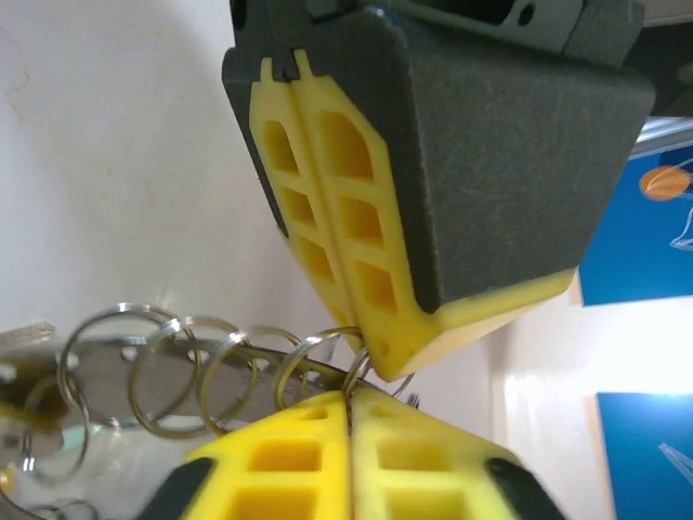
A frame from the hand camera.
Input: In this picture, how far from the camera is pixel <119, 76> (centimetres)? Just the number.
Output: 20.0
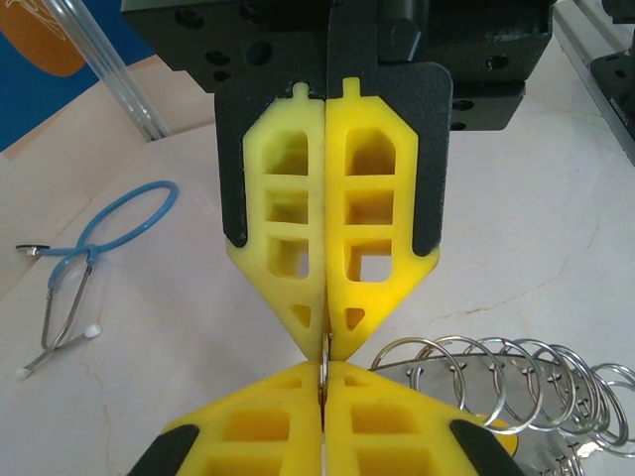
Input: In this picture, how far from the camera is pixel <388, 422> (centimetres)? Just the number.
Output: 7.2
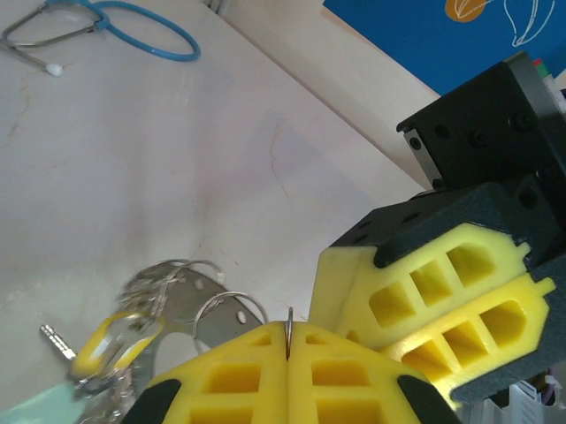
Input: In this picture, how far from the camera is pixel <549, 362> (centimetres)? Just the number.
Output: 9.1
